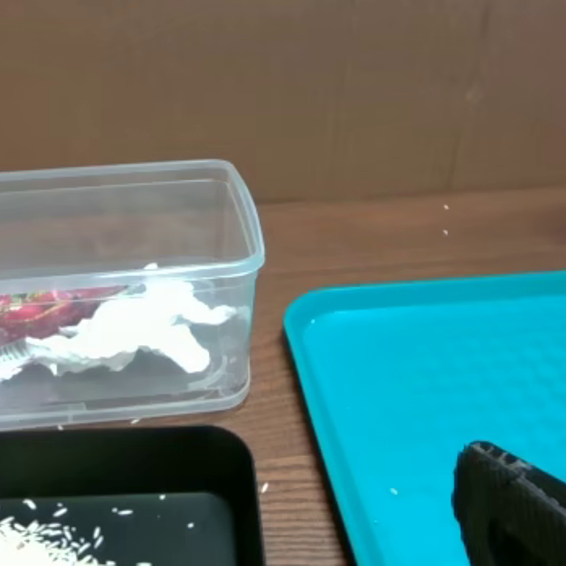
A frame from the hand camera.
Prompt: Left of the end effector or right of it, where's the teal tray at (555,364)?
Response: Right.

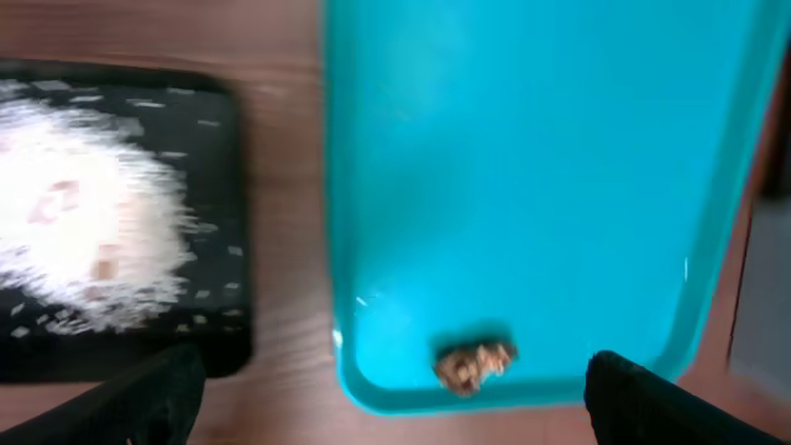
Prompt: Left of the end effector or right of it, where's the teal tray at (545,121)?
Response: Right.

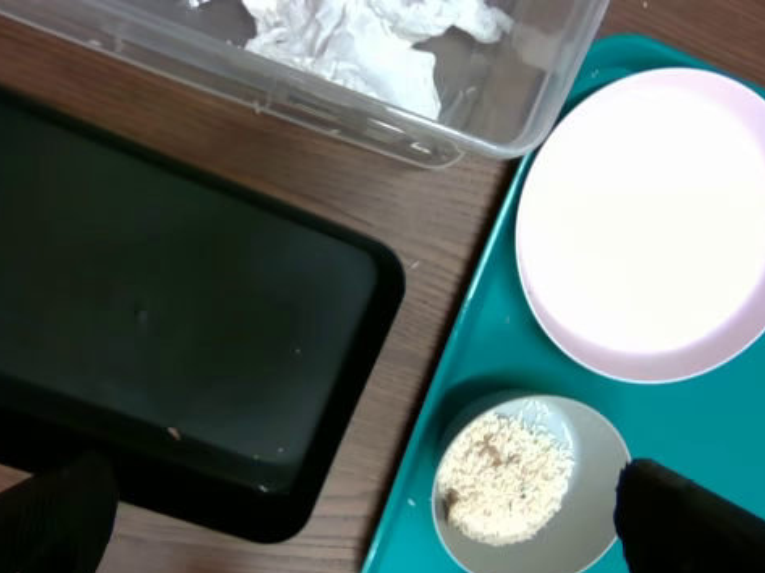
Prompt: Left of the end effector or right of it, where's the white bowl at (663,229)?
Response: Right.

